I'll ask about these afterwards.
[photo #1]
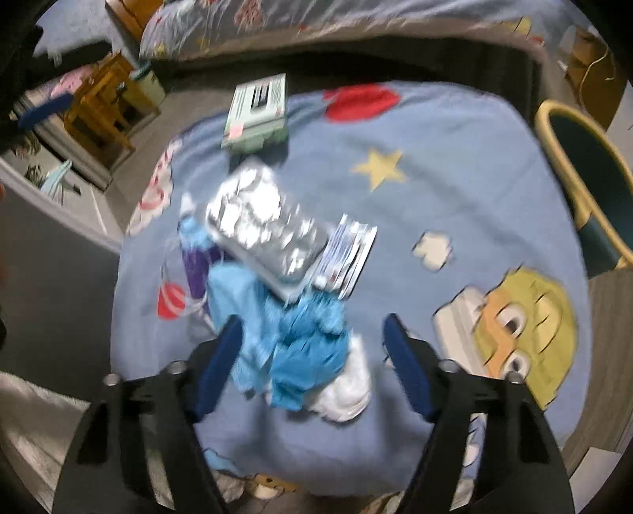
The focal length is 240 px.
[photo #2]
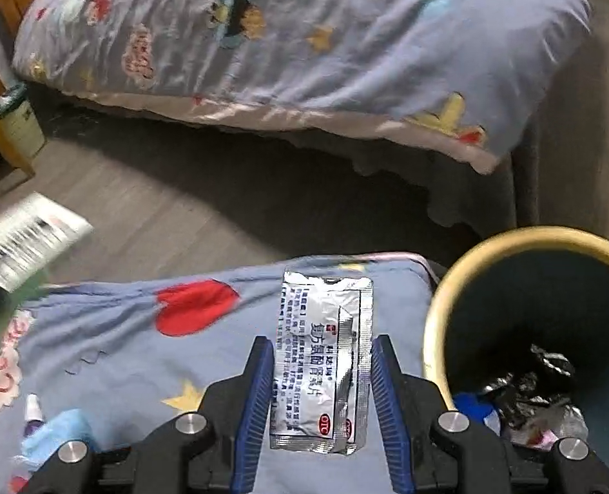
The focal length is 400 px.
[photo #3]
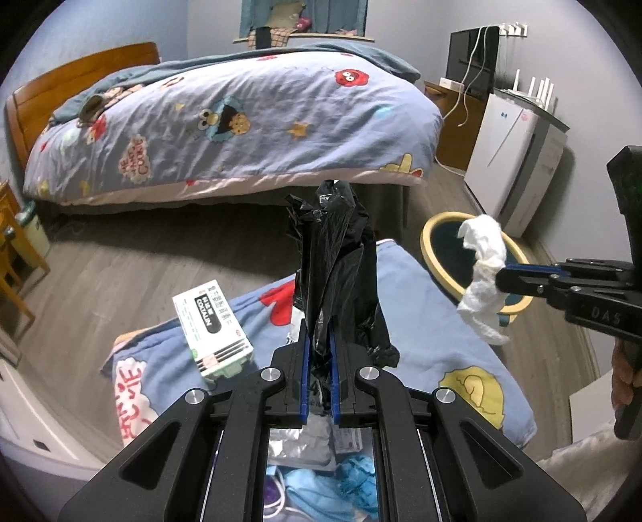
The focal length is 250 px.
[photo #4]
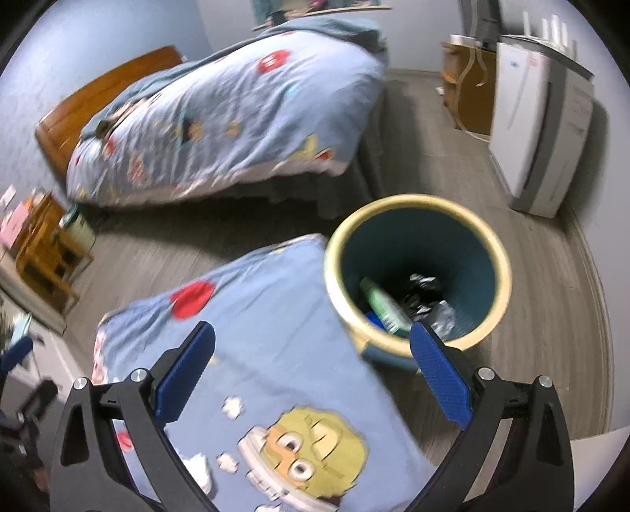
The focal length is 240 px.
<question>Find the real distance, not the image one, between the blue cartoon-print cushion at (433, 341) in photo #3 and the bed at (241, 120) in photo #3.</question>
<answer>about 593 millimeters</answer>
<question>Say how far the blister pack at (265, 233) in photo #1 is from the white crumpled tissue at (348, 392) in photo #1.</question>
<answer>about 116 millimeters</answer>
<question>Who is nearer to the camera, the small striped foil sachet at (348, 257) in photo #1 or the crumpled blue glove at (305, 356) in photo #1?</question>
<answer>the crumpled blue glove</answer>
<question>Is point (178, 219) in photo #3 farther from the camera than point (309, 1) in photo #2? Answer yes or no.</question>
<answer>yes</answer>
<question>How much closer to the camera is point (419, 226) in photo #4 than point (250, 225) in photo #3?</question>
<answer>426 millimeters</answer>
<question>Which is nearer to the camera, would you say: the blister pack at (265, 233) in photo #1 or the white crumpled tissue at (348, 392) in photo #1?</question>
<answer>the white crumpled tissue</answer>
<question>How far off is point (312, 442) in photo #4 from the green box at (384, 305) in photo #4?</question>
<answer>about 242 millimeters</answer>
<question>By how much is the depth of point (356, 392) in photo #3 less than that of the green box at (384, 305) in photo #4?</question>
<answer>308 millimeters</answer>
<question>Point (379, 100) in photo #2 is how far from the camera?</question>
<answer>about 380 millimeters</answer>
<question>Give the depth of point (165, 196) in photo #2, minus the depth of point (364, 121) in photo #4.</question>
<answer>583 millimeters</answer>
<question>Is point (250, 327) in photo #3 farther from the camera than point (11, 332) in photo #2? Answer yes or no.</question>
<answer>no</answer>
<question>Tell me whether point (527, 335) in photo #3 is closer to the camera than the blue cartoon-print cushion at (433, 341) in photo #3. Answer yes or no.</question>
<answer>no</answer>
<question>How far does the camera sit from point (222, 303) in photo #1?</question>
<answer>about 143 millimeters</answer>
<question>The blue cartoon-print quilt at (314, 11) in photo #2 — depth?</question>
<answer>about 458 millimeters</answer>
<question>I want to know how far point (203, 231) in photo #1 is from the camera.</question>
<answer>about 173 millimeters</answer>
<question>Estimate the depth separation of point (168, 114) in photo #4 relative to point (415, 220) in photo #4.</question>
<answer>about 137 millimeters</answer>
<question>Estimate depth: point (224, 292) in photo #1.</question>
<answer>about 144 millimeters</answer>
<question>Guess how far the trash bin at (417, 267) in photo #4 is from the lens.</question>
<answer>about 440 millimeters</answer>
